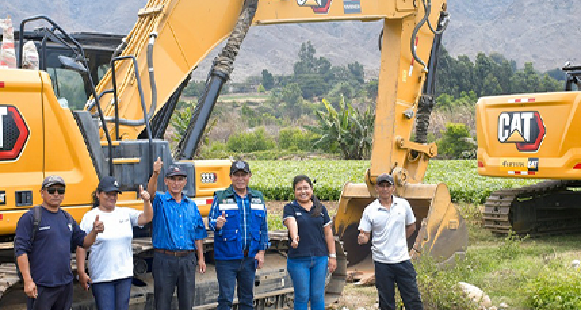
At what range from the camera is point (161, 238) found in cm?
813

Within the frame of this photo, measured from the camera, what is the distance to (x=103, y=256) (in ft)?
25.6

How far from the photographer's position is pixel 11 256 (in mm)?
8896

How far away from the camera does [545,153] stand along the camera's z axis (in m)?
14.1

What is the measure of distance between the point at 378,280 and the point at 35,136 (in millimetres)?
3412

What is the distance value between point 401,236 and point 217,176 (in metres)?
2.12

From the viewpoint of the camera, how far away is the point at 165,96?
9.30 meters

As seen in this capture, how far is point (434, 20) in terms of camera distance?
496 inches

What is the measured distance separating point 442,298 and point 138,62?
3917 mm

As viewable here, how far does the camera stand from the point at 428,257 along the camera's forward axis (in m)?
10.8

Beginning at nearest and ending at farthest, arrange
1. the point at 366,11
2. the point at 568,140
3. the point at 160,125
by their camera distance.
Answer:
the point at 160,125 → the point at 366,11 → the point at 568,140

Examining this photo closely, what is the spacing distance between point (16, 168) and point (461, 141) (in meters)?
27.2

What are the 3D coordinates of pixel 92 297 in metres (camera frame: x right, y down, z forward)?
(-1.77, 1.27, 8.33)

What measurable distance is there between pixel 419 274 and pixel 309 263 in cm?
197

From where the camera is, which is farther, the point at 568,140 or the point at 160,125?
the point at 568,140

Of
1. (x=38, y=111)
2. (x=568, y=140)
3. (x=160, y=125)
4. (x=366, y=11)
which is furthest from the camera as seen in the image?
(x=568, y=140)

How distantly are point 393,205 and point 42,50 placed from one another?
3510 mm

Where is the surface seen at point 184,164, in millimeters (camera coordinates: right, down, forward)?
(-1032, 93, 9080)

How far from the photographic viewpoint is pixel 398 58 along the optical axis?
12.3 meters

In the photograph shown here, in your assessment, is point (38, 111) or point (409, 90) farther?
point (409, 90)

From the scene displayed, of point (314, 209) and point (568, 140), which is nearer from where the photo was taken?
point (314, 209)

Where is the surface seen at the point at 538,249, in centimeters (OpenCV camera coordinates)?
(377, 144, 1401)

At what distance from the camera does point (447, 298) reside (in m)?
9.57
